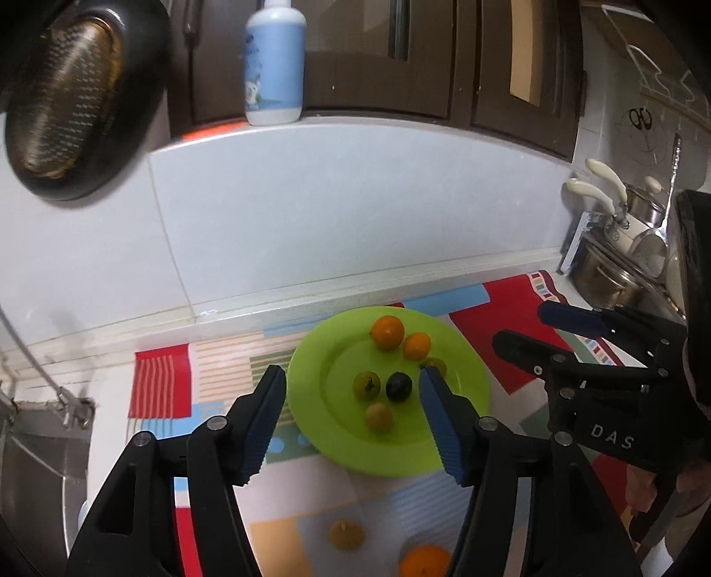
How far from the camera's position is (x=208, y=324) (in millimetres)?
299

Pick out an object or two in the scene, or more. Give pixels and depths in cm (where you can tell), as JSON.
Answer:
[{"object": "blue bottle", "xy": [275, 62]}, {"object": "green plate", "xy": [337, 426], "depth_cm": 23.9}, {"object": "black pan", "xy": [76, 98]}, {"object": "yellow fruit", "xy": [346, 534], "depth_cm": 15.2}, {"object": "orange", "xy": [424, 561]}, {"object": "dark plum", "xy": [399, 385], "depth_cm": 26.0}]

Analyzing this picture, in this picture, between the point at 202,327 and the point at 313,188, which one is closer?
the point at 313,188

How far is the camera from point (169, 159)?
0.607 feet

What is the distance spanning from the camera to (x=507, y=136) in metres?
0.35

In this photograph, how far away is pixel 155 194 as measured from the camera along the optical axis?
0.20 m

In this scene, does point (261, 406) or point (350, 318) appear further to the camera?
point (350, 318)

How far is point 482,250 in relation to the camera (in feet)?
1.32

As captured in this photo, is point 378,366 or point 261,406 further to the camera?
point 378,366

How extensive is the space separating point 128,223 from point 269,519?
1.026ft

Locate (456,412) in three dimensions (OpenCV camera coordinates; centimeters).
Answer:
(3.5, 3.8, 8.3)

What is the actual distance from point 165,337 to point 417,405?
1.023ft

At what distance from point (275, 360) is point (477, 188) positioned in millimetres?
343

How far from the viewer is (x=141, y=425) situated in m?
0.21

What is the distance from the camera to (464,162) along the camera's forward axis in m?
0.29

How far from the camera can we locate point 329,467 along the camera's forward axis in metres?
0.22

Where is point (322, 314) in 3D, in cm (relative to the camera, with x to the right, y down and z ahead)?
(-3.8, 1.7, 34.7)

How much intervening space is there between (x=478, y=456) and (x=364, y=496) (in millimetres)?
183
